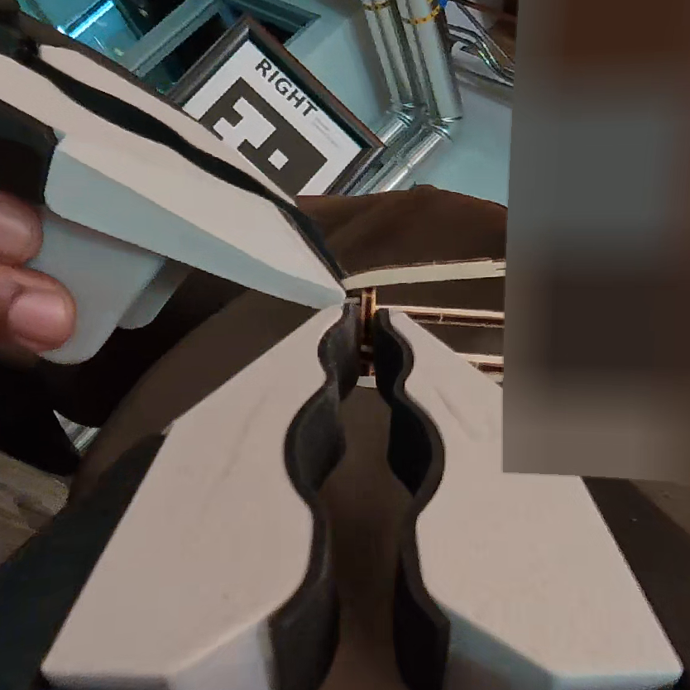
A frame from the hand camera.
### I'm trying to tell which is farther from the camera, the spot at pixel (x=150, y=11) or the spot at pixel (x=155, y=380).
The spot at pixel (x=150, y=11)

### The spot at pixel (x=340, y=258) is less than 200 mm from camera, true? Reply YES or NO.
NO

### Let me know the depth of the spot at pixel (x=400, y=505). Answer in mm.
About 233 mm

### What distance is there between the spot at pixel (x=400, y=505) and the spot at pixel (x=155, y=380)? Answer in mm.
About 136 mm

